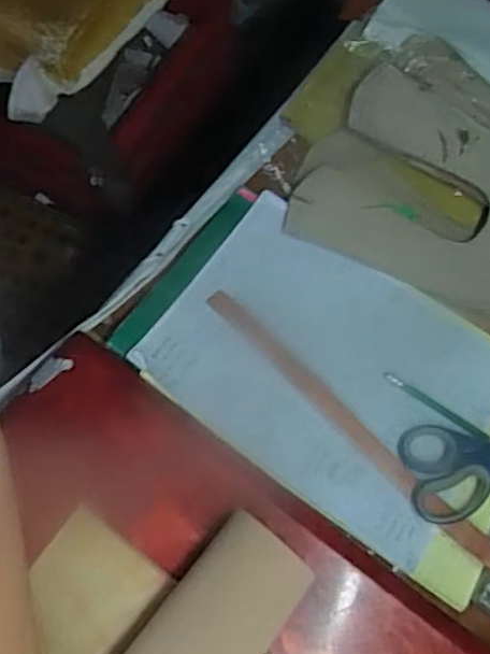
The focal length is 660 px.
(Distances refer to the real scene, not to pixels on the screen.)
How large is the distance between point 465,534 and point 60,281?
0.960 metres

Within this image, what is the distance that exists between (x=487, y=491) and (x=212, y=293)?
0.293 metres

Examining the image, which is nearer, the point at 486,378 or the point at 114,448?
the point at 114,448

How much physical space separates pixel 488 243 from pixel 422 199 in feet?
0.258

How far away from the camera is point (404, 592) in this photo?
52.2cm

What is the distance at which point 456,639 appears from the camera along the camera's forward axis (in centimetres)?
50.6

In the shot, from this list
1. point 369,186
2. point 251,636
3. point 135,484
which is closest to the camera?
point 251,636

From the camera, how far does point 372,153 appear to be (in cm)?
66.7

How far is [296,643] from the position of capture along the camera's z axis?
0.498m

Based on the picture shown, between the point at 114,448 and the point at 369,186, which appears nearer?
the point at 114,448

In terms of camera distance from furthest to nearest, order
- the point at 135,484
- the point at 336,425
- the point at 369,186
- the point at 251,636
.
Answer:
1. the point at 369,186
2. the point at 336,425
3. the point at 135,484
4. the point at 251,636

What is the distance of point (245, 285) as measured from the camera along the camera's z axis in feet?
2.009

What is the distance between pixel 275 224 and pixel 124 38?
0.377m

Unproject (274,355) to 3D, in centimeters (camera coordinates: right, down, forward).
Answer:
(2.7, 2.5, 60.0)

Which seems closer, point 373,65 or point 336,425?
point 336,425

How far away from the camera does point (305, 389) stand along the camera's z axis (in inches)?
23.38

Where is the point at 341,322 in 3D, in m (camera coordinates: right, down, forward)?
(0.089, -0.005, 0.612)

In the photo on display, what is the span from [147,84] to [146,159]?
160 millimetres

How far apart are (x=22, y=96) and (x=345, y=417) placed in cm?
56.9

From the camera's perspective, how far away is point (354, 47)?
67.9 cm

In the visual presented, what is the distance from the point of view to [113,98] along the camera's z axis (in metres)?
1.326

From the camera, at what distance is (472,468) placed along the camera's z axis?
57.1 centimetres

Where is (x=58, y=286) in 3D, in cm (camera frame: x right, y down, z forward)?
(-35.9, -8.0, 130.0)
